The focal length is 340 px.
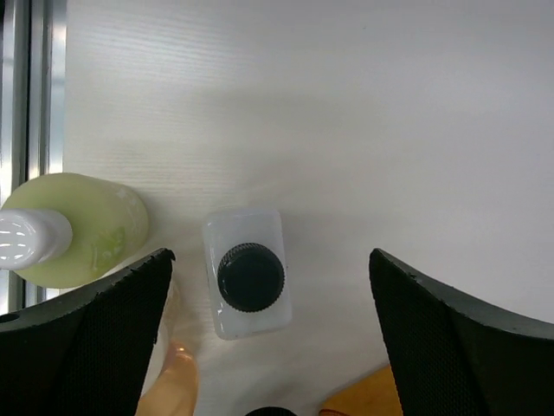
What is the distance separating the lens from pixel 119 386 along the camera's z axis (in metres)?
0.102

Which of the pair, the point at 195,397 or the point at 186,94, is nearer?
the point at 195,397

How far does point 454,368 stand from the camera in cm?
8.1

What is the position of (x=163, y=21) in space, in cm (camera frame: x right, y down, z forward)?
(-11.3, -18.8, 33.3)

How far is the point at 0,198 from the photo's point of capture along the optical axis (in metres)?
0.307

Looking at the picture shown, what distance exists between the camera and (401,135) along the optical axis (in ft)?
1.253

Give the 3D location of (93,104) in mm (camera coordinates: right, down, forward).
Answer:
(-175, -102, 322)

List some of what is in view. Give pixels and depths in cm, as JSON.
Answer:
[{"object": "black cap", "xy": [249, 276], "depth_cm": 17.2}]

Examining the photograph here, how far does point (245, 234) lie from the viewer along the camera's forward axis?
18.9 cm

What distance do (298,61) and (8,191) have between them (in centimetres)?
30.8

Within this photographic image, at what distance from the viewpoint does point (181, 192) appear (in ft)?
1.111

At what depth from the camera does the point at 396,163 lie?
1.251 feet

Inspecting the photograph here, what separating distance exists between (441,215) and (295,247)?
17.7cm

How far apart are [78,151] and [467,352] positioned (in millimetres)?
349

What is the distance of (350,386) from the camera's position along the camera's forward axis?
0.373 metres

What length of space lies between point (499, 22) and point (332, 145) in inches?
10.35

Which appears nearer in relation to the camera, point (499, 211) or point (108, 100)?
point (108, 100)

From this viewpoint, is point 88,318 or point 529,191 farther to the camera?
point 529,191
